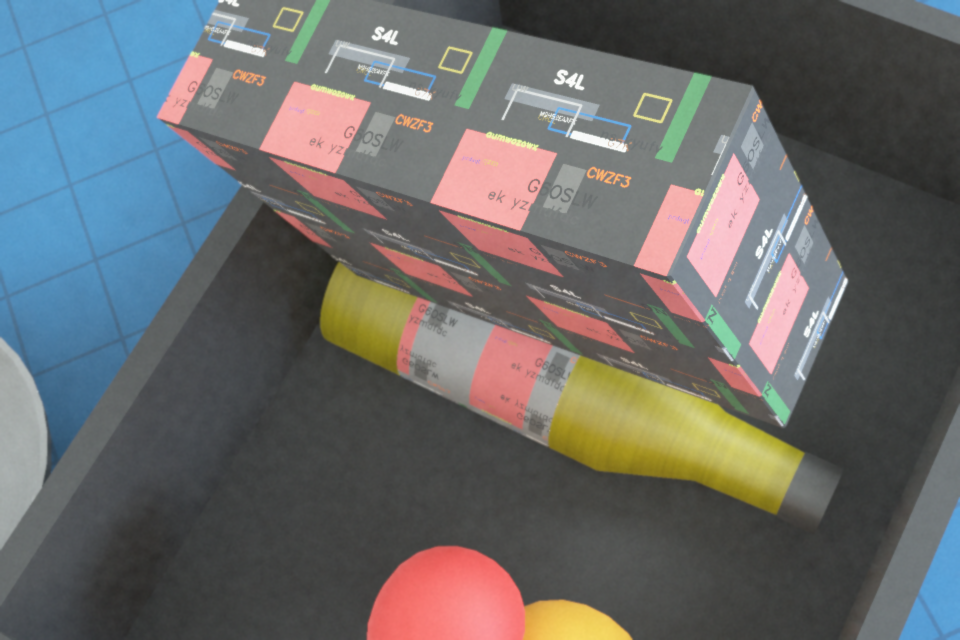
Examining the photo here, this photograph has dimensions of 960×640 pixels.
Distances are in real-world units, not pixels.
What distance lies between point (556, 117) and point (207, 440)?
10.40 inches

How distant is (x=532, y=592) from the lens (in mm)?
607

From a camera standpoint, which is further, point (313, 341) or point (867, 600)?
point (313, 341)

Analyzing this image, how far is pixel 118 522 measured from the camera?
0.565m

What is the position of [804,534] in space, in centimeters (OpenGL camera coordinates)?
(14.1, -9.3, -60.5)

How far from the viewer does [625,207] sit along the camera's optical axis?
0.397 m

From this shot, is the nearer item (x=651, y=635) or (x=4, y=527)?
(x=651, y=635)

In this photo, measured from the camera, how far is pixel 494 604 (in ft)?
1.612

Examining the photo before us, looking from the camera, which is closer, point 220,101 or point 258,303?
point 220,101

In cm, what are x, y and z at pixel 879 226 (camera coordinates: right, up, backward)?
(18.9, 4.4, -65.9)

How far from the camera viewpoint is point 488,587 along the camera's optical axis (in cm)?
49.4

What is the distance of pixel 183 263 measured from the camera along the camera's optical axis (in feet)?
2.272

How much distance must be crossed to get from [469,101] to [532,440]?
0.237 metres

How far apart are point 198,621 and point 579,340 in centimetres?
22.5

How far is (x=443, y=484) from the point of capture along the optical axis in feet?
2.069

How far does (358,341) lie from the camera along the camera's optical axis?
2.029ft

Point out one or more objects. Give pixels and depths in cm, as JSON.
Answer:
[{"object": "box", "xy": [527, 187], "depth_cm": 41.3}]

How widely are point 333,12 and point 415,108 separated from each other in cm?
5.5
